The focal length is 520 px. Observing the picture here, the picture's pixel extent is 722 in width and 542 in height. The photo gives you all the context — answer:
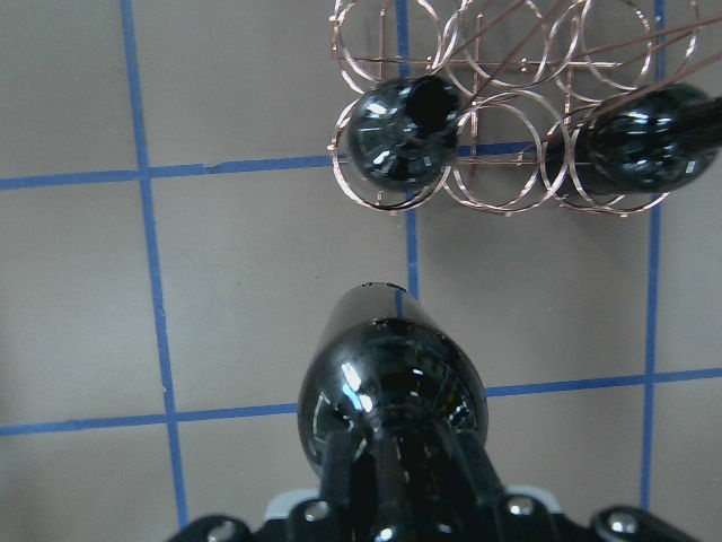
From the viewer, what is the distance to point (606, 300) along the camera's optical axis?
522mm

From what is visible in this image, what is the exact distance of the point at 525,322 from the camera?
52.2 cm

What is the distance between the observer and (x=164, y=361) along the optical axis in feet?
1.681

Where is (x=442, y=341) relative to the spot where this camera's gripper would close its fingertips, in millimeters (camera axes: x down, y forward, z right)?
(-31, 43, 18)

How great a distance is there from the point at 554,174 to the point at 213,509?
46.8 centimetres

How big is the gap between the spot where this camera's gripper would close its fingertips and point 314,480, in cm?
41.8

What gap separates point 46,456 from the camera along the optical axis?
52.3cm

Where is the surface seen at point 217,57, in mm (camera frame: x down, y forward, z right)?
(-190, 470, -136)

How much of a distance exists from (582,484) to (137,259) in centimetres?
51.1

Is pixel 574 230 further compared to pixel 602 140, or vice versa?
pixel 574 230

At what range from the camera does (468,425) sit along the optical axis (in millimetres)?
188

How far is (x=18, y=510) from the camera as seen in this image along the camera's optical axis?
20.90 inches

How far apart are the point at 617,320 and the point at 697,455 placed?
0.181m

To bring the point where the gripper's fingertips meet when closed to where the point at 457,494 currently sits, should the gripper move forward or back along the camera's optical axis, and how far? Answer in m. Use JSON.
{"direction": "back", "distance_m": 0.034}

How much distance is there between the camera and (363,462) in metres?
0.144

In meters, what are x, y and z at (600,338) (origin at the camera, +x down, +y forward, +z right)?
(0.071, 0.528, 0.236)

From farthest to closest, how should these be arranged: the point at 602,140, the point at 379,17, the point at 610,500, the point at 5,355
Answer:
the point at 610,500 → the point at 5,355 → the point at 379,17 → the point at 602,140

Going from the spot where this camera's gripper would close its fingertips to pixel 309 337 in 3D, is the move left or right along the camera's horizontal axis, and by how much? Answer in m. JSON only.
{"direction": "left", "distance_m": 0.068}

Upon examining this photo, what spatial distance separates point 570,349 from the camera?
1.733 ft

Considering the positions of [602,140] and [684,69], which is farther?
[684,69]

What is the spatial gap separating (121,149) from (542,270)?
41.5 centimetres

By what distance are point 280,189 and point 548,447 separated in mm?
381

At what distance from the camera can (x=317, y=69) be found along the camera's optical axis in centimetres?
47.5

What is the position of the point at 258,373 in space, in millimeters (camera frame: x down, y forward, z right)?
(105, 518, -108)

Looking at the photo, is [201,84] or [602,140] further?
[201,84]

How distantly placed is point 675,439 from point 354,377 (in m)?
0.514

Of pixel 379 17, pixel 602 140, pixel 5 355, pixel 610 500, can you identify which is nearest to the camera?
pixel 602 140
